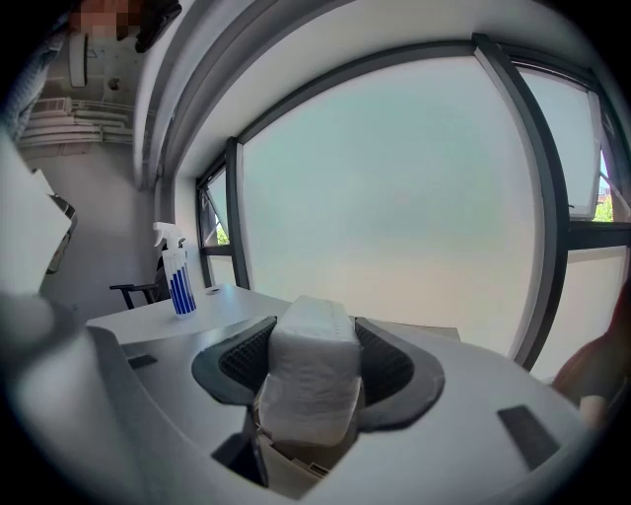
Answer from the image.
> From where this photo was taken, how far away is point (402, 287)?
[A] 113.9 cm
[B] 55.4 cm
[B]
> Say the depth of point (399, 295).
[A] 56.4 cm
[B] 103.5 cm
[A]
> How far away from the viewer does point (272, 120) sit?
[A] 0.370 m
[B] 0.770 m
[B]
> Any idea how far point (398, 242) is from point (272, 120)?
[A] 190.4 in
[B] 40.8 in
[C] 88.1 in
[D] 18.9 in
[B]
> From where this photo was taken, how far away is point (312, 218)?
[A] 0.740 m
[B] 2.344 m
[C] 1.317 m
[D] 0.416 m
[A]
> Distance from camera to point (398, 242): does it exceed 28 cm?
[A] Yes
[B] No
[A]
